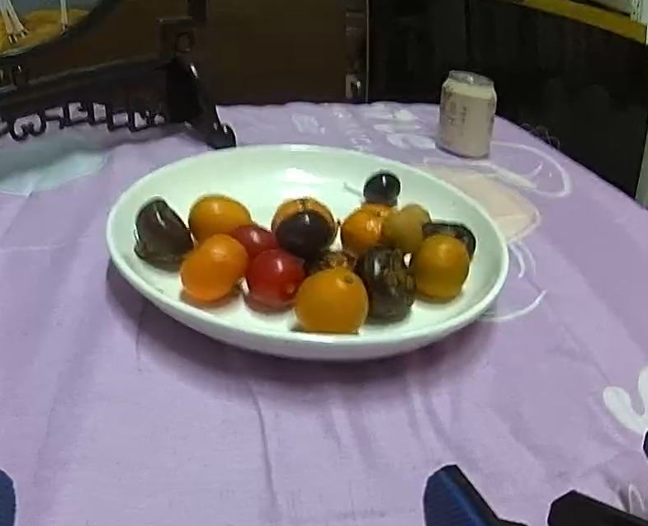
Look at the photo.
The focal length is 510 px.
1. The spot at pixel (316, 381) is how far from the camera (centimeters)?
24.4 centimeters or so.
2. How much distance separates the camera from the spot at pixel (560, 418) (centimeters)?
The camera is 23.9 centimeters from the spot at pixel (560, 418).
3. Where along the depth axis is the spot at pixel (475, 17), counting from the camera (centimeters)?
109.5 centimeters, roughly.
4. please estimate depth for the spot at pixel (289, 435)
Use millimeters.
It's roughly 214 millimeters from the lens.
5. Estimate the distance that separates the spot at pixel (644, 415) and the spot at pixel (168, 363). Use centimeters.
Just about 27.0 centimeters.
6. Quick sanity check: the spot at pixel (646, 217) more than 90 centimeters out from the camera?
No.
